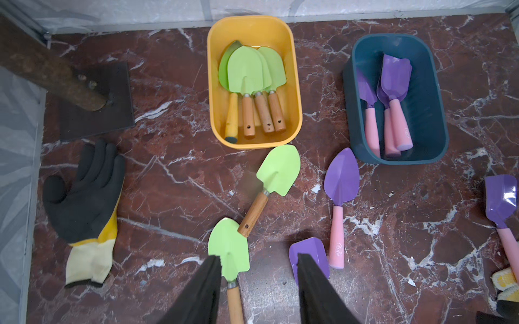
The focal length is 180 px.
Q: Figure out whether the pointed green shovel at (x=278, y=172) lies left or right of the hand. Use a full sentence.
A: Measured against the claw, the pointed green shovel at (x=278, y=172) lies right.
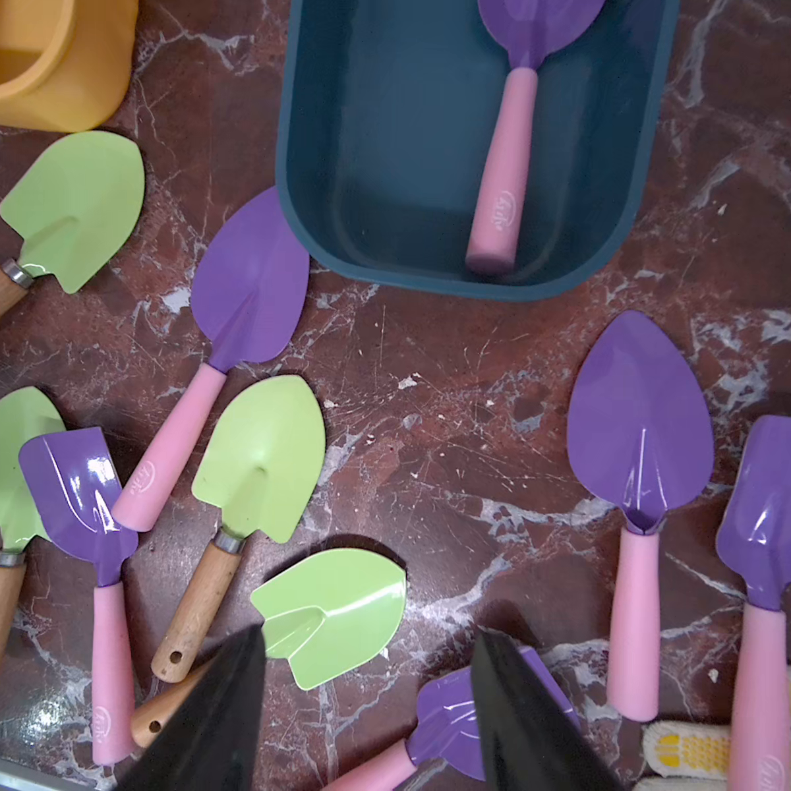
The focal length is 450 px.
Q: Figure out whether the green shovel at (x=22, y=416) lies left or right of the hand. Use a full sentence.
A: Measured against the claw, the green shovel at (x=22, y=416) lies left.
